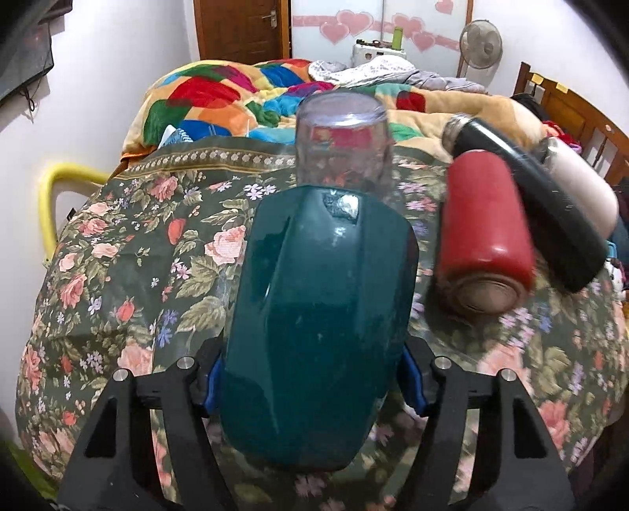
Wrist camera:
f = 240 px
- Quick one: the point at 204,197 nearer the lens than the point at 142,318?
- nope
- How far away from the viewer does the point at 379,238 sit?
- 6.8 cm
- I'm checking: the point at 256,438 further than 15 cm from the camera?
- nope
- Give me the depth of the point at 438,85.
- 51.0 cm
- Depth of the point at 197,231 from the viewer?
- 17.4 cm
